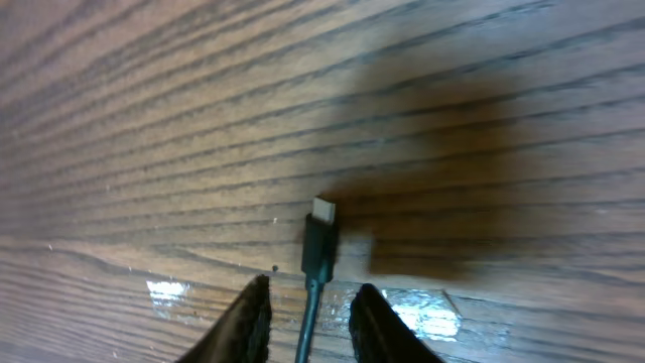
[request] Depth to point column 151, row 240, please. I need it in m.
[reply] 0.141 m.
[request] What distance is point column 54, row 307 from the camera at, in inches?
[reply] 7.0 in.
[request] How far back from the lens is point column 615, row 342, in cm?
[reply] 9.0 cm.
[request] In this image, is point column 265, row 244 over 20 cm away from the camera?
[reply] No.
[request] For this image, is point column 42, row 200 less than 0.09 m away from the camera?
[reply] No.
